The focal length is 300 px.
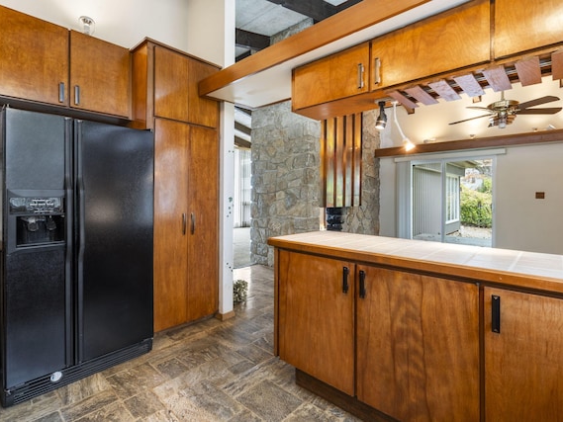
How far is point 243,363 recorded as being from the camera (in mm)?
2319

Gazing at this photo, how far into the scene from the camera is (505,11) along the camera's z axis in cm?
137

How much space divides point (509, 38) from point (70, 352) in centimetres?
309

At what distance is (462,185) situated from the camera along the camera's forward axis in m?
6.18

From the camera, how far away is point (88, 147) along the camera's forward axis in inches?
81.5

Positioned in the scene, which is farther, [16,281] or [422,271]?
[16,281]

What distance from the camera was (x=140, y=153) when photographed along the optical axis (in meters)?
2.34

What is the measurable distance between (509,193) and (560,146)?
3.13 ft

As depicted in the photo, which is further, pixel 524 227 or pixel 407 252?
pixel 524 227

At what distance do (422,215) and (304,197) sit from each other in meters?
3.17

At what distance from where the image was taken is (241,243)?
27.4 feet

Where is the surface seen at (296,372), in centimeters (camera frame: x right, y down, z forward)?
(10, 110, 204)

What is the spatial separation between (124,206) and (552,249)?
6.17 meters

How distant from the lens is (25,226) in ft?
6.17

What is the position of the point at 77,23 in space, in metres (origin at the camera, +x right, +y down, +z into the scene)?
(-1.81, -1.67, 2.64)

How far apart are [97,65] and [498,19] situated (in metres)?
2.74

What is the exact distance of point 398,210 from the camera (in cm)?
644

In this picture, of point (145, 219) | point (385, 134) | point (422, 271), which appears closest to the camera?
point (422, 271)

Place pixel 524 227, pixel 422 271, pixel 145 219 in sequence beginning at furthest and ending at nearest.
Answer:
pixel 524 227 → pixel 145 219 → pixel 422 271

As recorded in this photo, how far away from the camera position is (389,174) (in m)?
6.56

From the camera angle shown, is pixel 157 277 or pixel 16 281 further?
pixel 157 277

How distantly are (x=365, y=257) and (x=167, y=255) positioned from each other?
181 centimetres

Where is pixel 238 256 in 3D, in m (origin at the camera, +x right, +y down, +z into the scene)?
(-0.96, 1.02, 6.71)
